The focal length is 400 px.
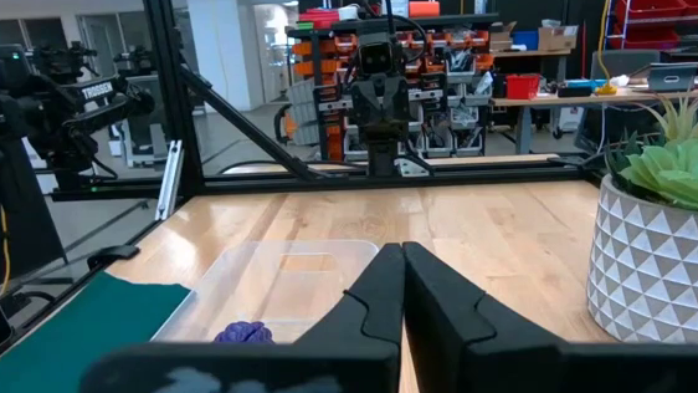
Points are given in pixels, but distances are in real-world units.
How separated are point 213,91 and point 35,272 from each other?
2.189 metres

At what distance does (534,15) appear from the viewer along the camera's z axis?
145.14 inches

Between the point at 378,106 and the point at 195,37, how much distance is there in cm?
475.3

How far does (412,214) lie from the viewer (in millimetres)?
608

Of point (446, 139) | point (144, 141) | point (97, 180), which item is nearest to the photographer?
point (97, 180)

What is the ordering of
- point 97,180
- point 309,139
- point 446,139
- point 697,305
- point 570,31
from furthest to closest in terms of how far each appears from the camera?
point 570,31, point 309,139, point 446,139, point 97,180, point 697,305

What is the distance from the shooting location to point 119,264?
52.4 cm

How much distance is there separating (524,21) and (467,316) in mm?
4325

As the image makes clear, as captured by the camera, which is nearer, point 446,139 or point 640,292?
point 640,292

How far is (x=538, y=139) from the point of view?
11.462 feet

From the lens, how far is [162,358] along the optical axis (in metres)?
0.035

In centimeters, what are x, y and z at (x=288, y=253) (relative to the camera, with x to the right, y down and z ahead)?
(-7.6, 7.2, 51.8)

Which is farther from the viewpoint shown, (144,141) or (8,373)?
(144,141)

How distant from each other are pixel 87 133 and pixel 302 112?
2021 millimetres

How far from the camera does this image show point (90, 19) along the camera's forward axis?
4043 millimetres

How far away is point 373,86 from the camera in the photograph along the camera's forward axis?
1.760 feet

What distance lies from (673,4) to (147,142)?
4735 millimetres

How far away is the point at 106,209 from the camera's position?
3.009 m

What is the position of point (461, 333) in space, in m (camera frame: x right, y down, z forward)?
(0.017, 0.021, 0.060)

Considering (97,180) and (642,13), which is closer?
(97,180)

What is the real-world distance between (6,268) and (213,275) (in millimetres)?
2221

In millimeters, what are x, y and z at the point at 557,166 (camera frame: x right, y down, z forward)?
(389, -57, 738)

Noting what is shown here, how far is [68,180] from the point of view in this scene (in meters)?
0.772
